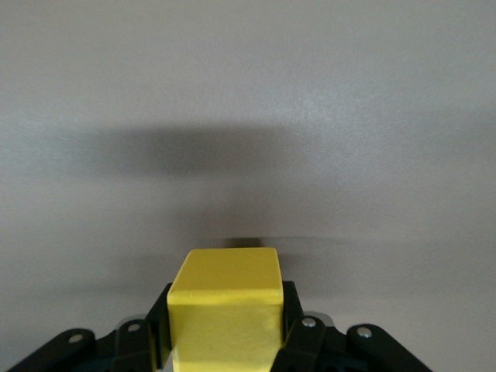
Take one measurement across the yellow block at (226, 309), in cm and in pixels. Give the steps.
True size: about 4.9 cm
Edges: (167, 309), (283, 309)
Apparent size = 283 - 167 = 116 px
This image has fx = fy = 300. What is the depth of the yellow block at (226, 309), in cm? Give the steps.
Depth = focal length * true size / apparent size = 300 * 4.9 / 116 = 12.7 cm
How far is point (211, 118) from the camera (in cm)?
17.7
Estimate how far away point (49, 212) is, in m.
0.189
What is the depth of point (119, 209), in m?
0.187
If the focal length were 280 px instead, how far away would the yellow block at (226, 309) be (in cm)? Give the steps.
Depth = focal length * true size / apparent size = 280 * 4.9 / 116 = 11.8 cm
